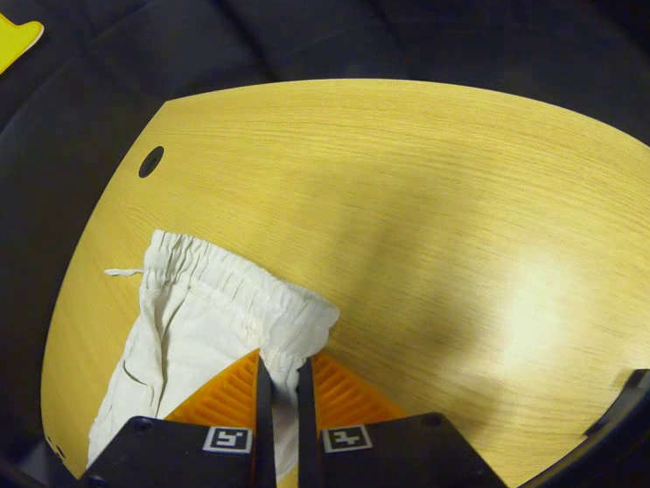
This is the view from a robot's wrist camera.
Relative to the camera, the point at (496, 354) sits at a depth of 10.3 cm.
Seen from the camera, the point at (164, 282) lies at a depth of 18.6 cm.
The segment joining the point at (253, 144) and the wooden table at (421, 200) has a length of 15.6 cm.
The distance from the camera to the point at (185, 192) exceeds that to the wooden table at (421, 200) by 9.2 cm.
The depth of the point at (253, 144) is 22.3 cm.
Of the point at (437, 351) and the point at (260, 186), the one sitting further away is the point at (260, 186).
